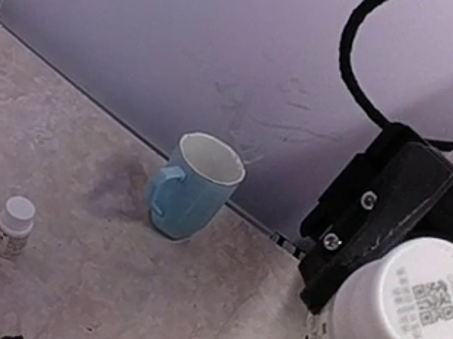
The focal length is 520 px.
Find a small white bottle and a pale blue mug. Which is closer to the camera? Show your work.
Small white bottle: at (12, 227), depth ≈ 43.4 cm
Pale blue mug: at (195, 186), depth ≈ 54.5 cm
Depths: 43.4 < 54.5
Closer to the camera: small white bottle
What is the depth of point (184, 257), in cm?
58.7
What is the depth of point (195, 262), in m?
0.59
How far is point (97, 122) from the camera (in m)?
0.71
